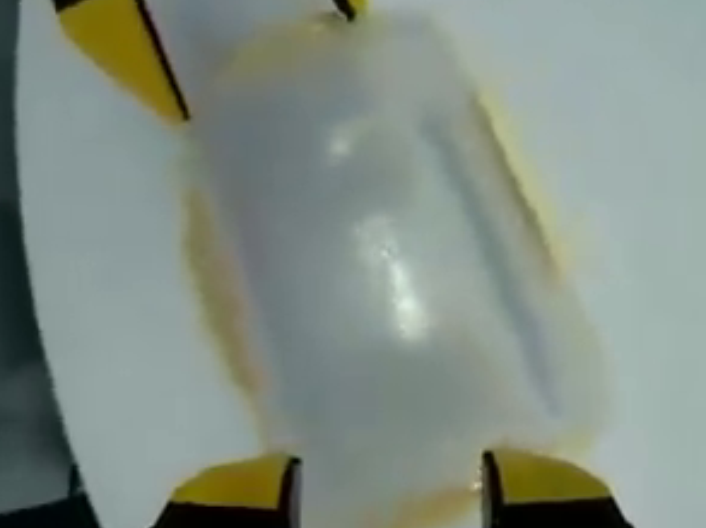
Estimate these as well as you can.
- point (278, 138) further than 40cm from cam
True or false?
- False.
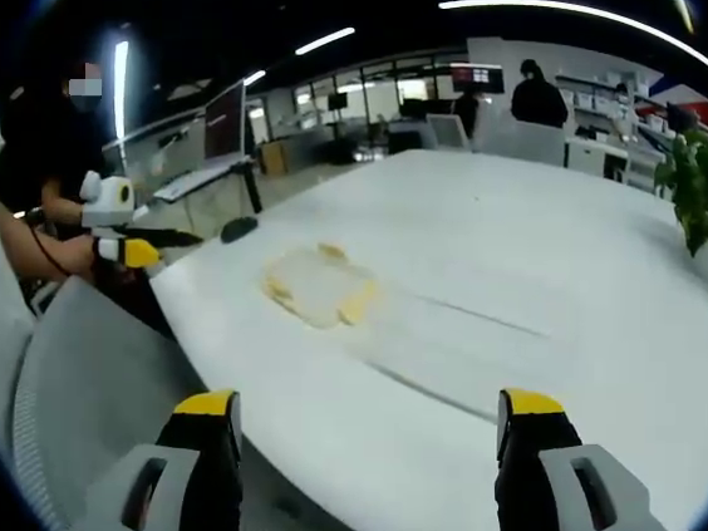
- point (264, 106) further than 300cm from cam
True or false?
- True.
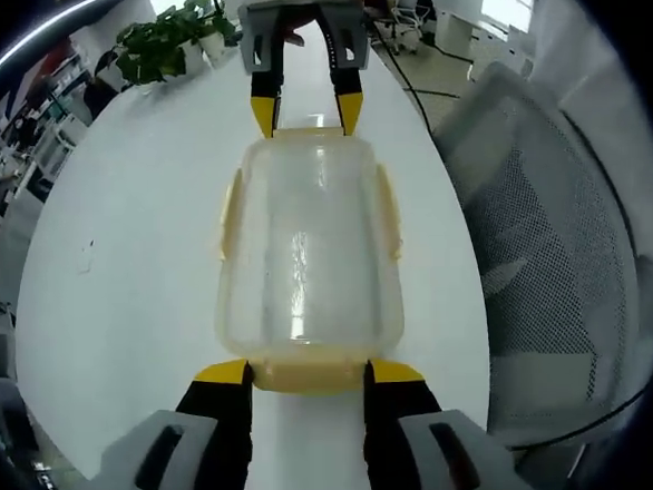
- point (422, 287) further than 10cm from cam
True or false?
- True.
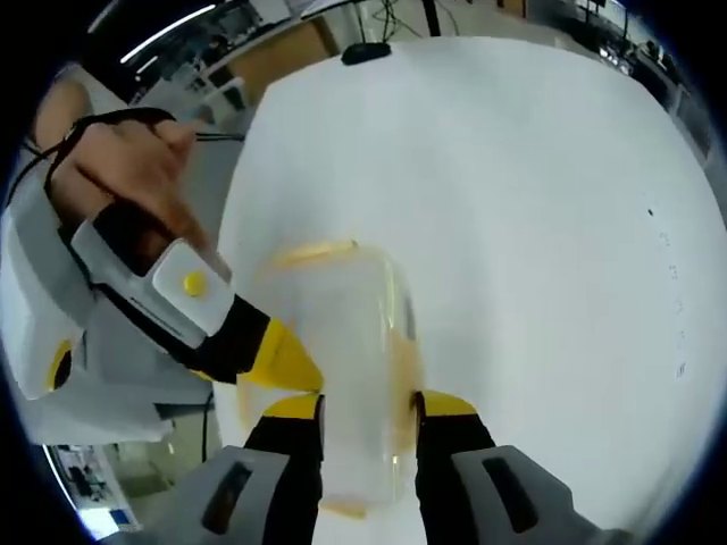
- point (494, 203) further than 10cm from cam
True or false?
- True.
